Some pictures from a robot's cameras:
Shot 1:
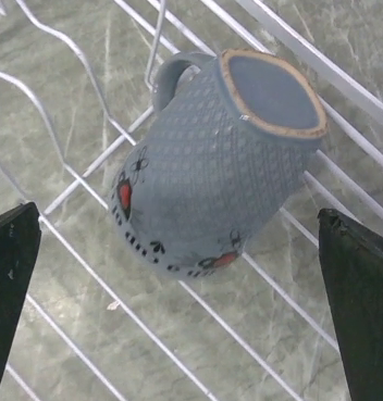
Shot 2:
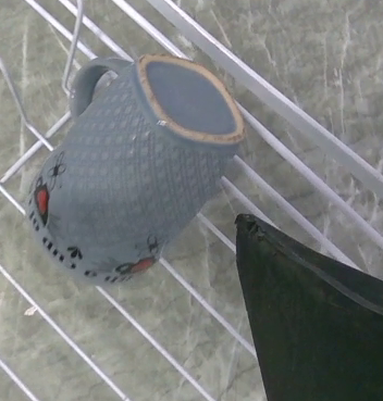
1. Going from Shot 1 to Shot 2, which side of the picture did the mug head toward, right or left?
left
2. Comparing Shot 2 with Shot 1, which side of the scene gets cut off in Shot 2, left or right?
left
